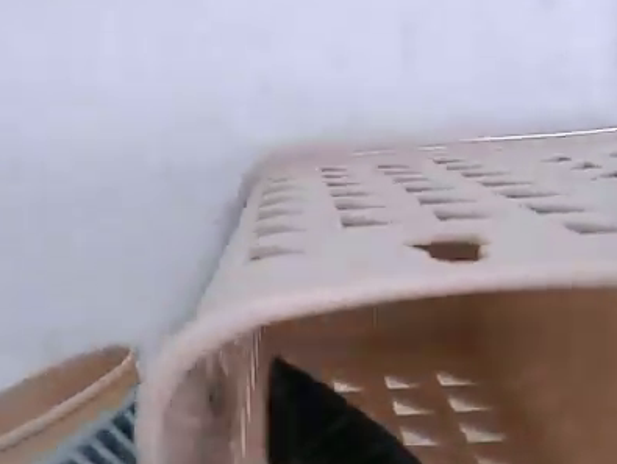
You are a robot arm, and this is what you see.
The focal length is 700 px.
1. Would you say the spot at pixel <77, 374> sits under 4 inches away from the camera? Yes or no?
no
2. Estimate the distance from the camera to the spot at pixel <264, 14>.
Maybe 9.7 inches.
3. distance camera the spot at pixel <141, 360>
Roughly 9.7 inches from the viewpoint.
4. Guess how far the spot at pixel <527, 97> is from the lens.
Maybe 9.8 inches.
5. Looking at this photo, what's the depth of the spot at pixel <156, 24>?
Depth: 9.7 inches.
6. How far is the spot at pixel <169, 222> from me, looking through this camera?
Roughly 9.7 inches from the viewpoint.
